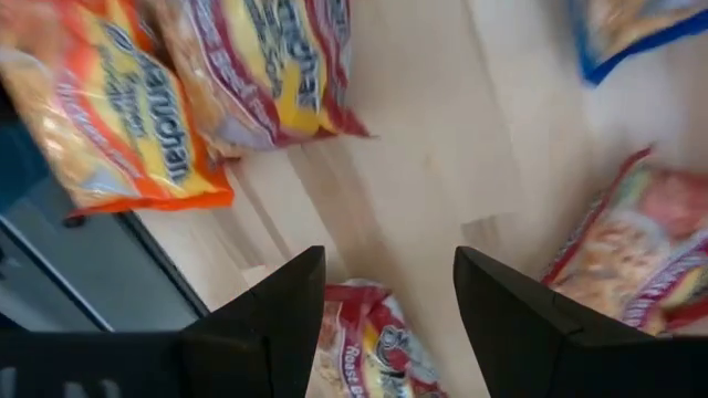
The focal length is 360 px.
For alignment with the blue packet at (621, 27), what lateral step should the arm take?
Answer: Right by 10.1 cm.
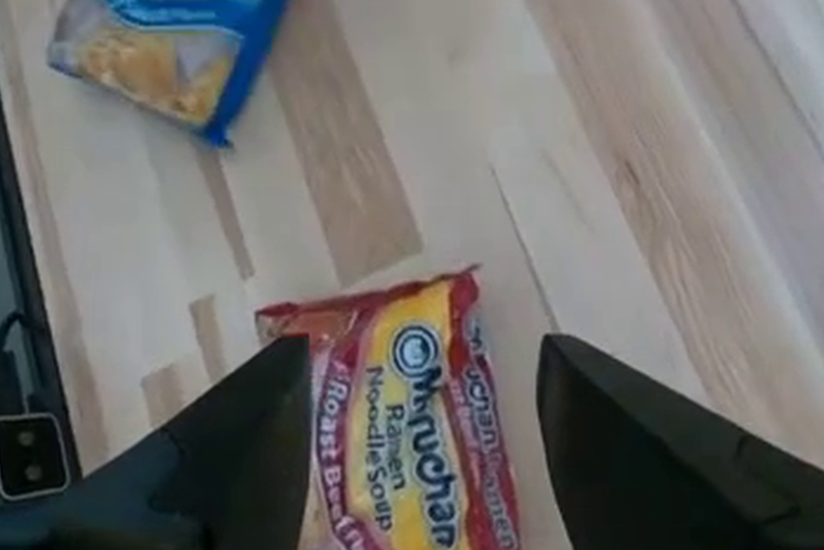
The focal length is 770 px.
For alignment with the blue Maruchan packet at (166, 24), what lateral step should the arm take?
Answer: Left by 11.4 cm.
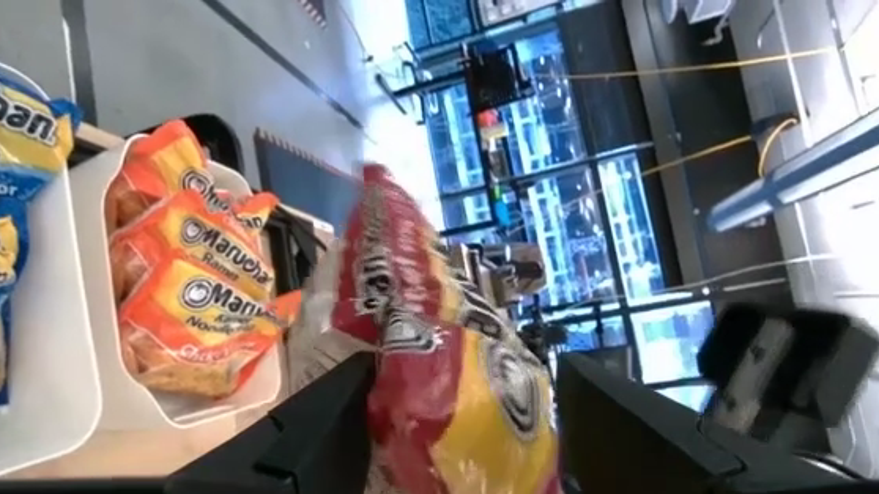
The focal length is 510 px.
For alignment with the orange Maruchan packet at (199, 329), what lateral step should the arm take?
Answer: Left by 16.3 cm.
